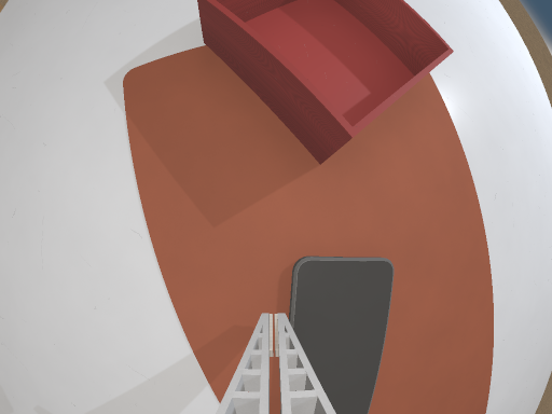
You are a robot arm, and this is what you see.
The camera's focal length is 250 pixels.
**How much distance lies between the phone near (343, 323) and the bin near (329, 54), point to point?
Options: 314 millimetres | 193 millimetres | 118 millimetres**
193 millimetres

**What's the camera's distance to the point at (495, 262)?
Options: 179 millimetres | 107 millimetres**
179 millimetres

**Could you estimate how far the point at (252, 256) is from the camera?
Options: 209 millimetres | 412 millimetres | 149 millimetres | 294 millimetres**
149 millimetres

